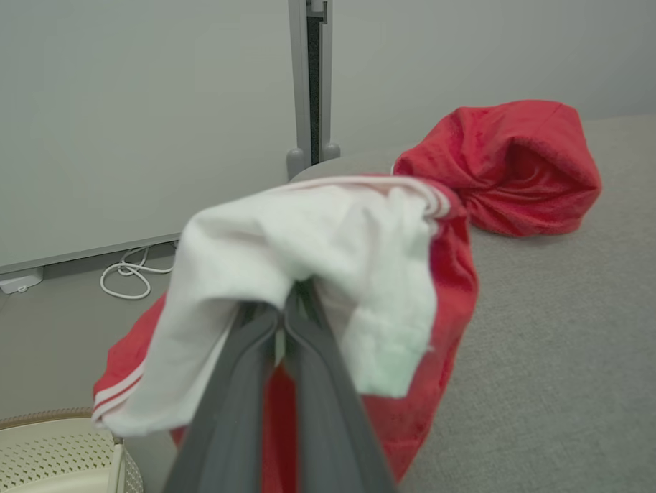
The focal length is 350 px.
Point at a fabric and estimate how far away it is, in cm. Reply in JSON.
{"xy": [504, 151], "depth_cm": 26.3}
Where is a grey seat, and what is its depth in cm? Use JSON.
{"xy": [591, 421], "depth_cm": 18.8}
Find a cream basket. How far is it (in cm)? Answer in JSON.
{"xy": [26, 466], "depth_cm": 47.4}
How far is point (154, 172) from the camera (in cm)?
72.0
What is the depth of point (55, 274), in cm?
87.4
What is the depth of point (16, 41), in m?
0.534
